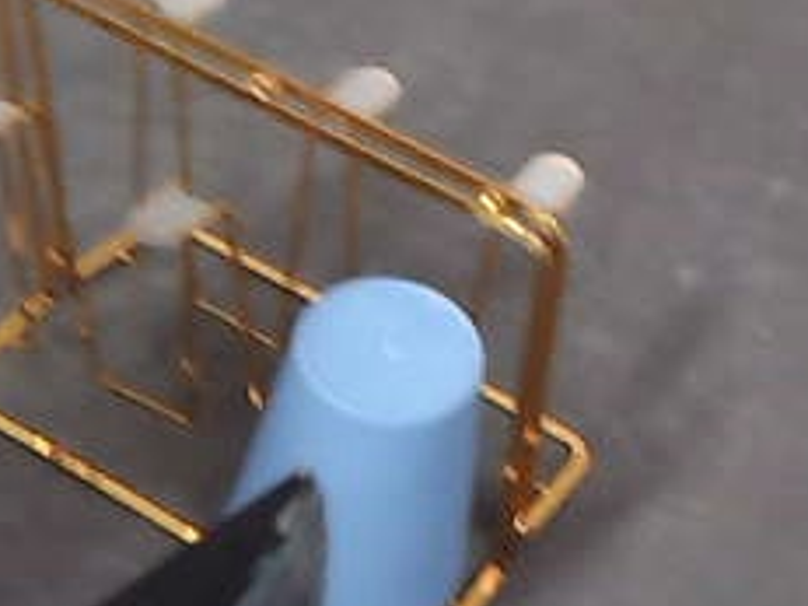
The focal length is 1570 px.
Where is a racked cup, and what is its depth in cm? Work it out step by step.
Pixel: (369, 464)
Edge pixels: (259, 425), (472, 506)
Apparent size = √((472 - 259)² + (506 - 425)²) = 228 px
Physical size ≈ 7.1 cm
Distance from the camera = focal length × physical size / apparent size = 1570 × 7.1 / 228 = 48.9 cm
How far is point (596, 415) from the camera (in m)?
0.653
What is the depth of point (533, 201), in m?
0.492
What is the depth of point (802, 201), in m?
0.770
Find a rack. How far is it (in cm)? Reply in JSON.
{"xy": [274, 99], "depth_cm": 51.7}
